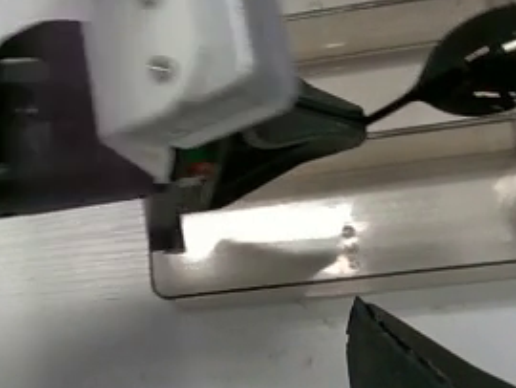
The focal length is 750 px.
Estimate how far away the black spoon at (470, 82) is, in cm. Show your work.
Physical span: about 3.3 cm
Opposite edges: (448, 36), (486, 113)
Span in the image = sqrt((486 - 448)^2 + (113 - 36)^2) = 86 px
Distance from the camera = focal length * physical span / span in the image = 750 * 3.3 / 86 = 28.8 cm
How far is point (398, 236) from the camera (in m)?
0.453
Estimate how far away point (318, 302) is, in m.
0.453
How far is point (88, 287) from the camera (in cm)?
48.0
